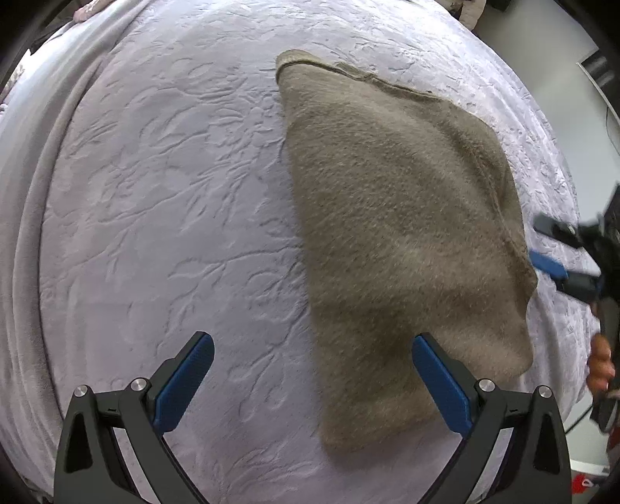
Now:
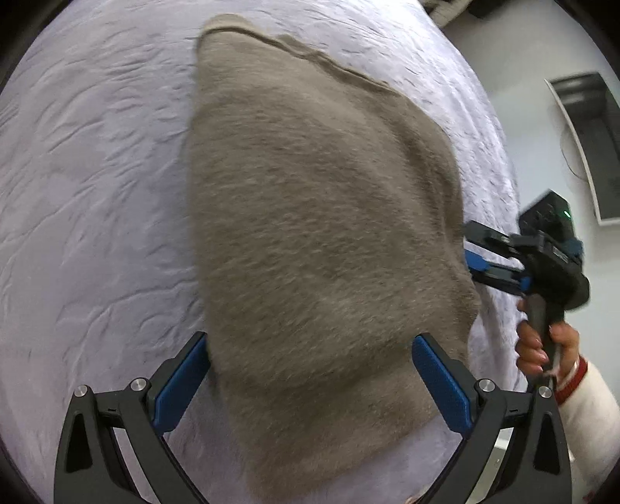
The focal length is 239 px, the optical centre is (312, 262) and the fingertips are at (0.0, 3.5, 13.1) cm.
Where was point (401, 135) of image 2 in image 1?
[448, 133]
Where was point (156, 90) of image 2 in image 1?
[250, 110]
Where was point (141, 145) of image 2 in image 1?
[247, 149]
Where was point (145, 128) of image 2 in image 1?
[248, 138]
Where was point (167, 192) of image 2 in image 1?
[273, 183]
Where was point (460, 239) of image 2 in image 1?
[519, 222]
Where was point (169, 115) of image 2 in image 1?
[266, 128]
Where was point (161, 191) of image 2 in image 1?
[268, 181]
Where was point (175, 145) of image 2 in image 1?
[274, 150]
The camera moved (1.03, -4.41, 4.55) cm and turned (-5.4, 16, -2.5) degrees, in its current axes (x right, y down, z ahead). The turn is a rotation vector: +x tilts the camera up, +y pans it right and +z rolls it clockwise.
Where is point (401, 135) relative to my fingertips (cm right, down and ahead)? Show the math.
Match in image 1: (448, 133)
Lens distortion: too large to triangulate
Depth by eye ≈ 14.6 cm
Right of the camera ≈ 6.4 cm
Down from the camera ≈ -9.2 cm
From the fingertips = (right, down, depth) - fingertips = (6.4, -9.2, 14.6) - (0.0, 3.5, 13.1) = (6.4, -12.7, 1.5) cm
Would closing now pinch that exact spot? no
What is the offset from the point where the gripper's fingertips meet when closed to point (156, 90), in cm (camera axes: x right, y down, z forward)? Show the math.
Match in image 1: (250, 110)
Lens distortion: too large to triangulate
Depth by eye ≈ 11.2 cm
Right of the camera ≈ -11.4 cm
Down from the camera ≈ -12.6 cm
From the fingertips = (right, down, depth) - fingertips = (-11.4, -12.6, 11.2) - (0.0, 3.5, 13.1) = (-11.4, -16.1, -1.9) cm
Would closing now pinch that exact spot? no
